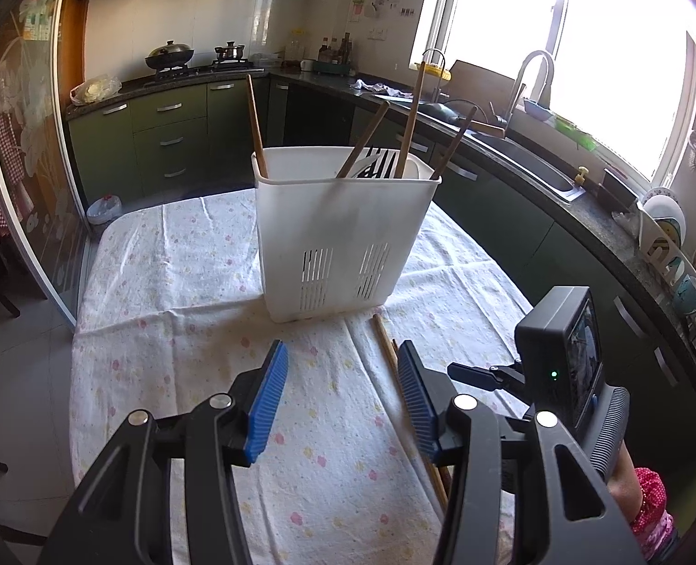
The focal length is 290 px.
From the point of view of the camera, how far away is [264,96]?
1.447 meters

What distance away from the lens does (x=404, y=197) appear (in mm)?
209

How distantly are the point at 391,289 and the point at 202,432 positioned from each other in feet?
0.842

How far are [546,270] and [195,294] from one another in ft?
2.394

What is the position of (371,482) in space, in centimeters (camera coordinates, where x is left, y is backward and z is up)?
(-1.9, -18.8, -16.1)

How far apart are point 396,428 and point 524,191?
0.618 meters

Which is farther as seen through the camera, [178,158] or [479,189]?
[178,158]

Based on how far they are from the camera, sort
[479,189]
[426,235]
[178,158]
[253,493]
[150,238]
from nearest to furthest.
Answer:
[253,493]
[150,238]
[426,235]
[479,189]
[178,158]

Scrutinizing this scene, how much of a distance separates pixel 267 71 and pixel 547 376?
1943 mm

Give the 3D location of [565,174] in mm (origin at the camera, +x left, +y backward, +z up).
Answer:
(-835, -795, 406)

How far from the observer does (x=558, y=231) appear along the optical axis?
20.81 inches

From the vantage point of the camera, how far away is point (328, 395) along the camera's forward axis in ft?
0.781

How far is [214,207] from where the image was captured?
401mm

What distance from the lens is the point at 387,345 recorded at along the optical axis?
283mm

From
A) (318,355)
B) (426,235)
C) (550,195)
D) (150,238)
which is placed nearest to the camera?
(318,355)

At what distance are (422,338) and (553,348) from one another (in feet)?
0.634

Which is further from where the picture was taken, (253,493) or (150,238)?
(150,238)

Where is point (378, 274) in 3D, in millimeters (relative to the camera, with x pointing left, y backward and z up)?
(-29, -272, 8)

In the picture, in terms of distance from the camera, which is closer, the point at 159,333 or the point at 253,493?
the point at 253,493

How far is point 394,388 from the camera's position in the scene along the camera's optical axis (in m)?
0.252

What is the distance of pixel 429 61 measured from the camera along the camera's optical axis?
1.220 meters

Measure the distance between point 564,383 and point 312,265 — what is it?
198mm

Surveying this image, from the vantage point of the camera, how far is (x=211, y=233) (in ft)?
1.180
